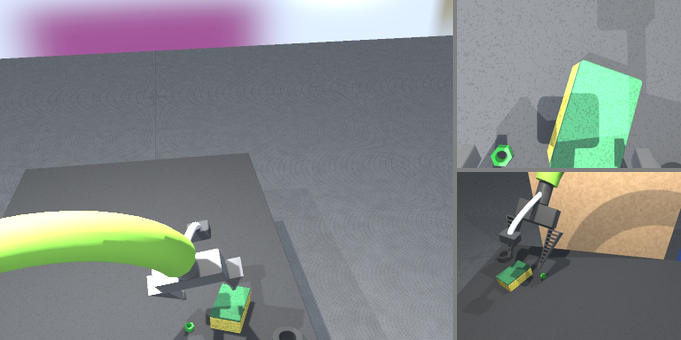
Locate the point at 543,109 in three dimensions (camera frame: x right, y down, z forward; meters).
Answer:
(-0.025, 0.026, 0.170)

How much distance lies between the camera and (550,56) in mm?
173

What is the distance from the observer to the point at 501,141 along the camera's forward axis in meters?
0.161

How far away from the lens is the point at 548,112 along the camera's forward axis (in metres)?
0.171

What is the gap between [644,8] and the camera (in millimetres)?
195

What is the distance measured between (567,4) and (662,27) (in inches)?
4.49

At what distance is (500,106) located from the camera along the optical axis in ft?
0.532

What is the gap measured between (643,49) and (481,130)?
188mm

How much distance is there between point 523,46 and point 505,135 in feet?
0.287

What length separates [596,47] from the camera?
18.3 centimetres

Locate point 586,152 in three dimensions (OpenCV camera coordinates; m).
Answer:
(0.014, 0.057, 0.141)

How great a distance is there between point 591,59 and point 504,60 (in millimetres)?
88

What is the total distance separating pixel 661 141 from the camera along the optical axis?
0.637ft

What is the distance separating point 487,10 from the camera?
16.3 centimetres

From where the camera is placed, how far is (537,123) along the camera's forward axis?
0.168 m

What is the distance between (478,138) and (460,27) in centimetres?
10.4

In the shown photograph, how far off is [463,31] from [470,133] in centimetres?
9.4

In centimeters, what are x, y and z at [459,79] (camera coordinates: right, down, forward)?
(-10.0, -0.4, 15.6)
